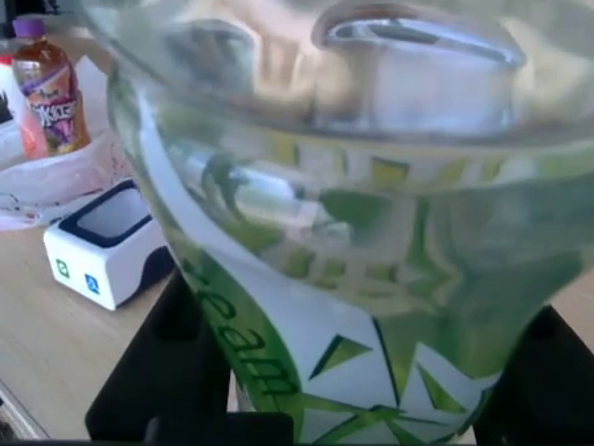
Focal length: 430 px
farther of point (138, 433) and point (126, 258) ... point (126, 258)
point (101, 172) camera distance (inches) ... 21.8
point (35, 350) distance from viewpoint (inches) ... 13.5
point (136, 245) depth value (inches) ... 14.8
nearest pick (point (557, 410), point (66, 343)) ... point (557, 410)
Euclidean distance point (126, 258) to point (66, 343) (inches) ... 3.2
